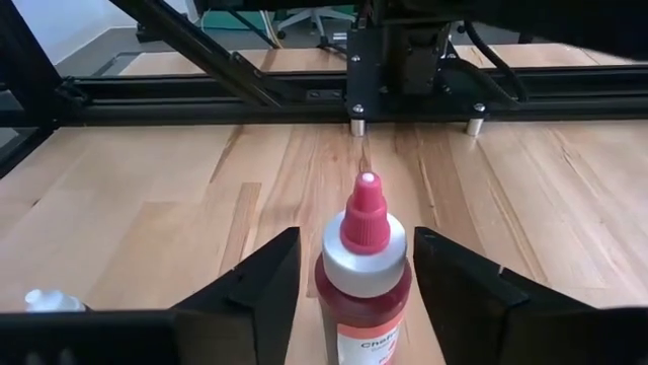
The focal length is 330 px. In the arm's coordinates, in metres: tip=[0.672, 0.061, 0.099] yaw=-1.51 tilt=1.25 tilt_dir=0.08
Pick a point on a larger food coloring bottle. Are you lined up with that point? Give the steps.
Larger food coloring bottle: pixel (361, 289)
Spot straight below the gripper: (362, 240)
Offset right in the image ≈ -0.001 m
Offset up in the image ≈ -0.014 m
Image right, in the arm's axes = (cos(yaw), sin(yaw)) = (cos(-1.51), sin(-1.51)) = (0.061, -0.998)
Image up, in the arm's axes = (-sin(yaw), cos(yaw)) = (0.998, 0.061)
Move = offset right * image right + offset up * image up = -0.001 * (0.061, -0.998) + (-0.014) * (0.998, 0.061) = (-0.014, 0.000) m
New position = tip + move = (0.672, 0.061) + (-0.014, 0.000) = (0.658, 0.061) m
Length of the move = sqrt((-0.014)^2 + 0.000^2) = 0.014 m
Lined up (within 0.02 m)? 0.014 < 0.02, so yes
